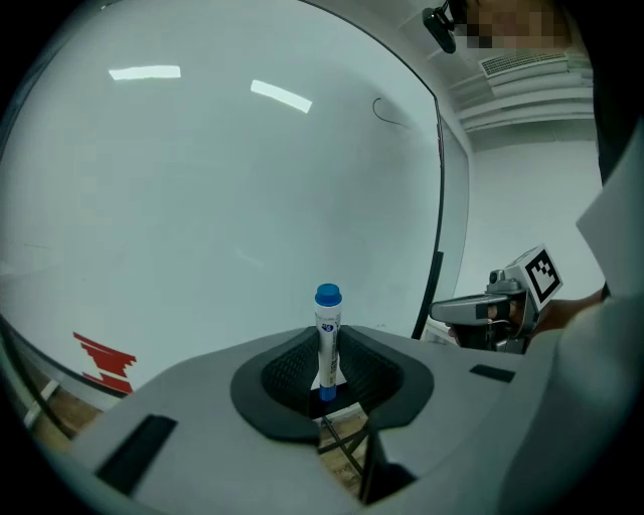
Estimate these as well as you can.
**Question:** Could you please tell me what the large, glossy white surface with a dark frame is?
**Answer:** A whiteboard

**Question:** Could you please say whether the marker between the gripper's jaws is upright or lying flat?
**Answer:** The marker is upright.

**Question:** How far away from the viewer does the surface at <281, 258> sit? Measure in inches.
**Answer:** 7.0 inches

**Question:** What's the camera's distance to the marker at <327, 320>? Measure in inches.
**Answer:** 4.0 inches

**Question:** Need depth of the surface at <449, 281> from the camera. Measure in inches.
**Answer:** 46.1 inches

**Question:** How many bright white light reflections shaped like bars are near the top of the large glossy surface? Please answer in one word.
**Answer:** Two

